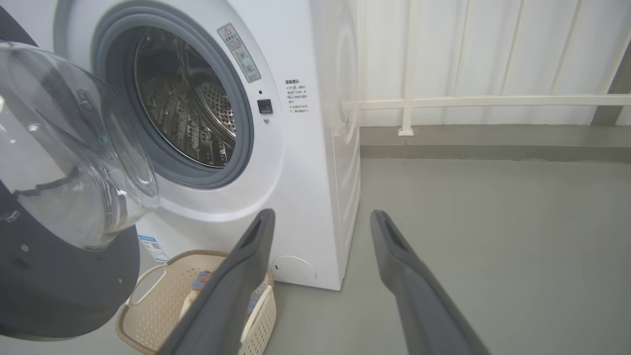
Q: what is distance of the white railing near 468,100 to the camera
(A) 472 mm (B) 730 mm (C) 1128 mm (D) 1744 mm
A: C
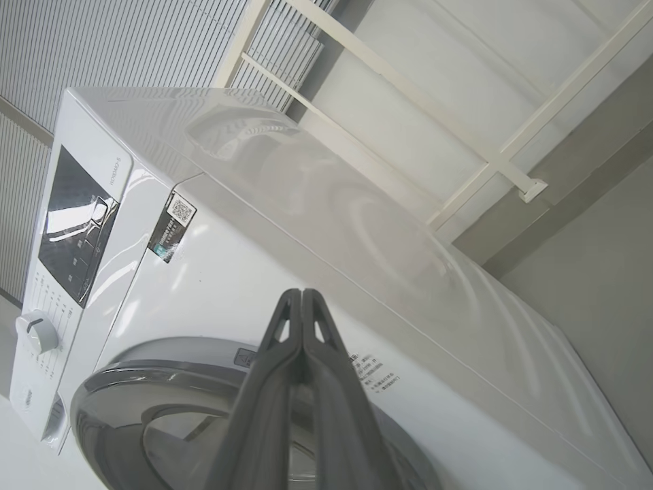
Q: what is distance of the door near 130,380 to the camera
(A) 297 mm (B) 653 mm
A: A
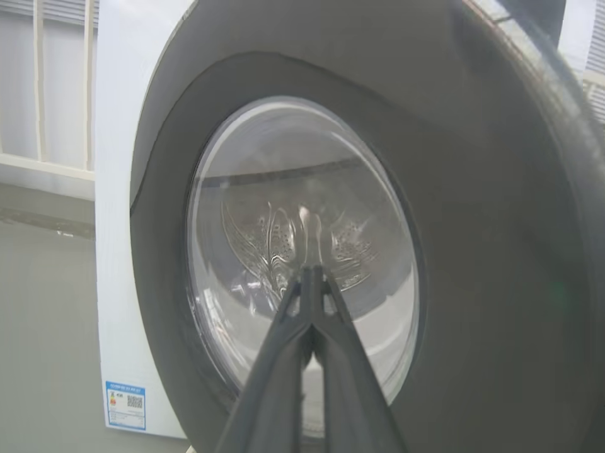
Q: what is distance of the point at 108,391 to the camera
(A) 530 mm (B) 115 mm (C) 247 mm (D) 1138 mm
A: A
